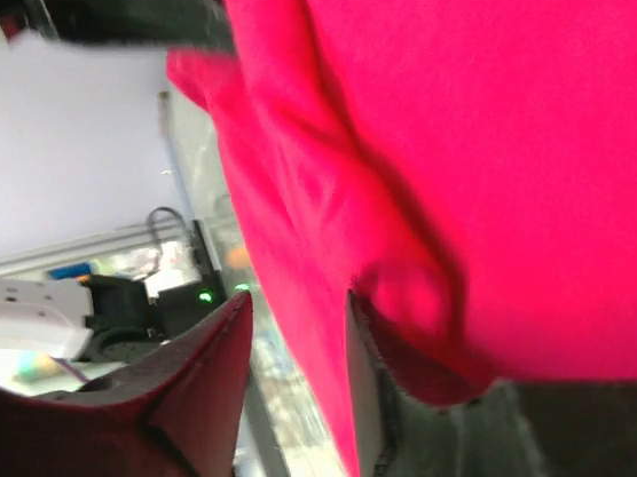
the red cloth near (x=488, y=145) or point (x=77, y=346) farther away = point (x=77, y=346)
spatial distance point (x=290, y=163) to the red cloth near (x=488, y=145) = 75 millimeters
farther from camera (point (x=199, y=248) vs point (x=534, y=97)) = point (x=199, y=248)
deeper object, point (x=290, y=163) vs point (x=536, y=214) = point (x=290, y=163)
